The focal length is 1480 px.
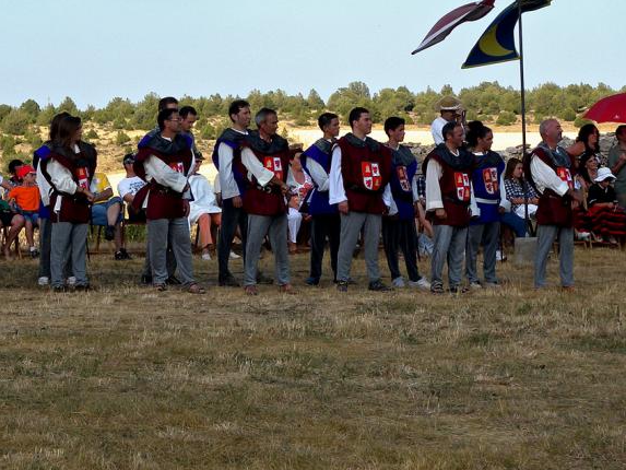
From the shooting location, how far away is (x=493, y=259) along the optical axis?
15.6 meters

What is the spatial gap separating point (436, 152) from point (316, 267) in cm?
205

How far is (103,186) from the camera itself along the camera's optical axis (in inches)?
815

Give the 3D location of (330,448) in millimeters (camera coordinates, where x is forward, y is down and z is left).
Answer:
(7963, 1148, -94)

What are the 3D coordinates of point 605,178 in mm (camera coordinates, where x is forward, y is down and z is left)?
(20227, -758, -3941)

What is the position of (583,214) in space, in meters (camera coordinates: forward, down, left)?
(19.89, -0.27, -3.59)

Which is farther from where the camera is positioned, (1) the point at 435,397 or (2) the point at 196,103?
(2) the point at 196,103

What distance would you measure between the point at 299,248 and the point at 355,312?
6.78m

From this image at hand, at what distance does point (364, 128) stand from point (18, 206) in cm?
583

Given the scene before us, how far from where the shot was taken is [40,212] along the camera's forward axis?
1518cm

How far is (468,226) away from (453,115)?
134cm

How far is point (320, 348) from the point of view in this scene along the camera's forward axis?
36.1 feet

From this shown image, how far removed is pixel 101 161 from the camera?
36792 mm

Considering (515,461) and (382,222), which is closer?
(515,461)

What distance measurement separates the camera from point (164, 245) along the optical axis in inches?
574

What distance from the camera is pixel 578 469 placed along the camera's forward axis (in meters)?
7.67

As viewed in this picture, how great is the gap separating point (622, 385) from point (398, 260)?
608 centimetres

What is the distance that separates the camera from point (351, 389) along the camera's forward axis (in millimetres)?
9566

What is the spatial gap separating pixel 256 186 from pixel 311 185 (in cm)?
282

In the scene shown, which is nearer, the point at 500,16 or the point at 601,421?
the point at 601,421

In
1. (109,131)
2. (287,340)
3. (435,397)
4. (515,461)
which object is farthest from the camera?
(109,131)

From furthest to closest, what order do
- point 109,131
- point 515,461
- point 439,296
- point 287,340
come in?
point 109,131, point 439,296, point 287,340, point 515,461

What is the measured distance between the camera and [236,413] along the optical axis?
8702mm
